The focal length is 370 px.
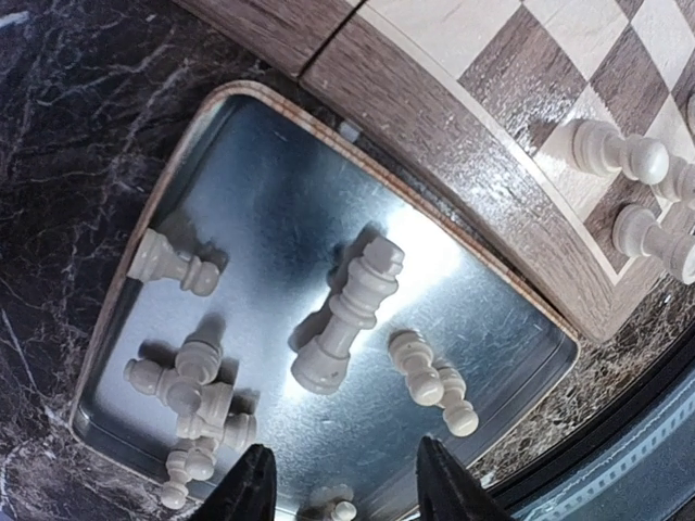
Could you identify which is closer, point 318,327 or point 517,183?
point 517,183

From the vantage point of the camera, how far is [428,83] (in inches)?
3.13

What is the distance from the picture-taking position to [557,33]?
0.247 feet

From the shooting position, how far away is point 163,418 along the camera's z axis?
14.2cm

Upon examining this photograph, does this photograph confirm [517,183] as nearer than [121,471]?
Yes

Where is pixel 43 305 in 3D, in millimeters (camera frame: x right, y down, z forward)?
(-120, 18, 119)

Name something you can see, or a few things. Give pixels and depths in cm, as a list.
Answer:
- toppled white king (348, 315): 11.1 cm

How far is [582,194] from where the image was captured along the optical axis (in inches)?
3.69

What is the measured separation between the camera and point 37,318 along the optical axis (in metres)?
0.121

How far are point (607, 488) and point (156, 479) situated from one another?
13.12 inches

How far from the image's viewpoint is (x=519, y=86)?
0.081 meters

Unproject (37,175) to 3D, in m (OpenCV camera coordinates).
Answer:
(-0.107, -0.031, 0.100)

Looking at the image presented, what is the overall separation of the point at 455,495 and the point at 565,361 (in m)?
0.106

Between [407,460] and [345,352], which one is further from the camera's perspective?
[407,460]

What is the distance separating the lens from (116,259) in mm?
115

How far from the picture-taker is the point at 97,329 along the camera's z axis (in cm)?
11.3

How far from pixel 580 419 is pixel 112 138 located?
26.1cm

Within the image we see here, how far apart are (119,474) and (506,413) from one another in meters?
0.205
